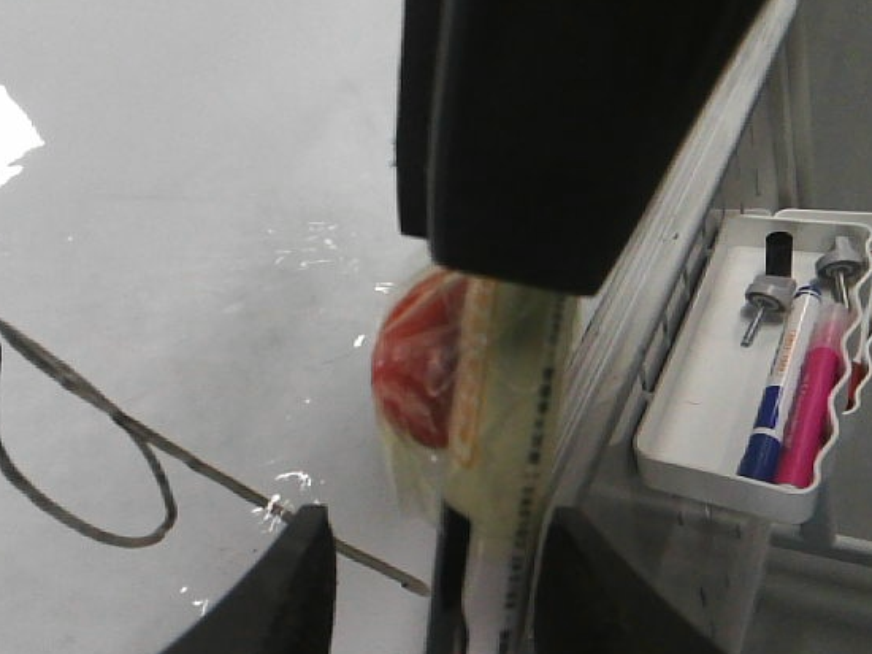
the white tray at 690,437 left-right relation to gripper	right
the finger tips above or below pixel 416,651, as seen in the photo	above
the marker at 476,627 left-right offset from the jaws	right: 0.6cm
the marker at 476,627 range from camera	11.6cm
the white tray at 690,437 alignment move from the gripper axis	right: 14.1cm, then down: 12.5cm
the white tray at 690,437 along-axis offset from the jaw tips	27.8cm
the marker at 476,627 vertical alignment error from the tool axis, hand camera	down: 0.9cm
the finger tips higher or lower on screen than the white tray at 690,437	lower
